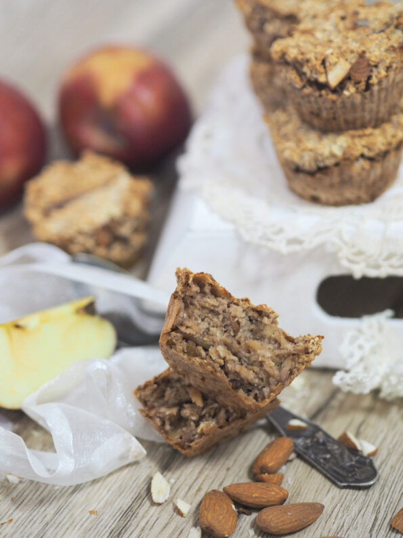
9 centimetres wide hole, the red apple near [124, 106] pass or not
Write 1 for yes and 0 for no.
1
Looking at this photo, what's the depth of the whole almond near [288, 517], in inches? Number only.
12
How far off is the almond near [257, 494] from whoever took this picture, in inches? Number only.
12
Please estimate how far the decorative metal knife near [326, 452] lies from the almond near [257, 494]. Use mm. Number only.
36
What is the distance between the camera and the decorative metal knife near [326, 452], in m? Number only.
0.33
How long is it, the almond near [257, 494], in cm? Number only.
2
